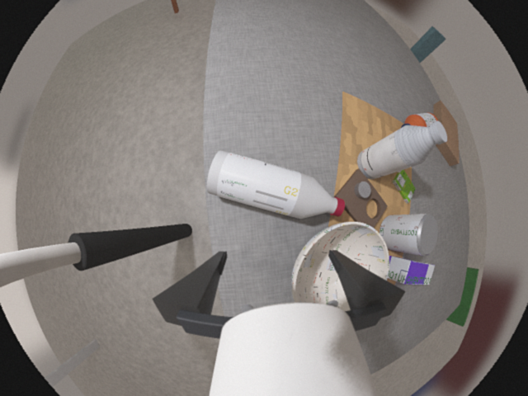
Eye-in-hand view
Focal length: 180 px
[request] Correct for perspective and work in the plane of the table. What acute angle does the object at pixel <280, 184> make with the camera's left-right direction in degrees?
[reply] 15 deg.
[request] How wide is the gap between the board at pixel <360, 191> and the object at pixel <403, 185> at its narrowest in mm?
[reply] 60 mm.
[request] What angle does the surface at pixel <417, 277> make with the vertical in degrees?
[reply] 90 deg.
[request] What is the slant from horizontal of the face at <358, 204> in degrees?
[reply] 0 deg.
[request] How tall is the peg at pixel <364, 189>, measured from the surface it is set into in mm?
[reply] 14 mm.
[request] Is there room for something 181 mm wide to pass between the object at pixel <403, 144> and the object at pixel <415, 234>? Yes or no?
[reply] No.
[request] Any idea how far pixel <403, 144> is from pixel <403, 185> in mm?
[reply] 177 mm.
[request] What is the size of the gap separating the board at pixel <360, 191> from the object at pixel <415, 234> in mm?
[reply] 15 mm.
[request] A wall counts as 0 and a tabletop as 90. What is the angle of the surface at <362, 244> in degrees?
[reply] 33 deg.
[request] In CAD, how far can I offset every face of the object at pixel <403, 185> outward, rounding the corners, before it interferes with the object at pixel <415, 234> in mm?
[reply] 51 mm.
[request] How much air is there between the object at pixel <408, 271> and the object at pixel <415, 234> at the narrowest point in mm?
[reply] 12 mm.
